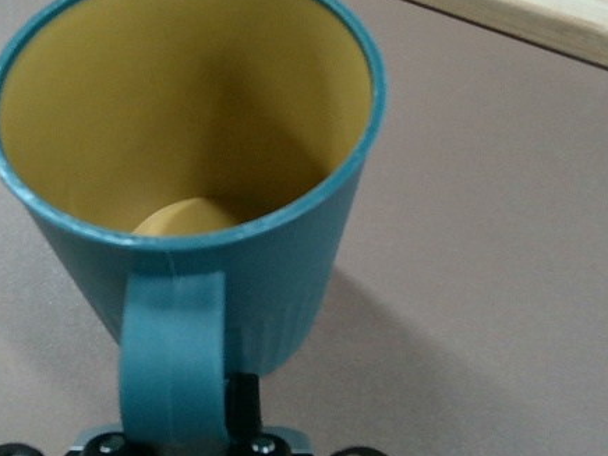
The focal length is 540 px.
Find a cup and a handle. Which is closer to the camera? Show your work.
Cup: at (181, 115), depth ≈ 17.0 cm
Handle: at (172, 327), depth ≈ 10.0 cm
Compare the depths: 10.0 < 17.0
Closer: handle
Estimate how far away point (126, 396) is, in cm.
9.9
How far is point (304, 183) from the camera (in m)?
0.17
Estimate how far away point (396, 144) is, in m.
0.23
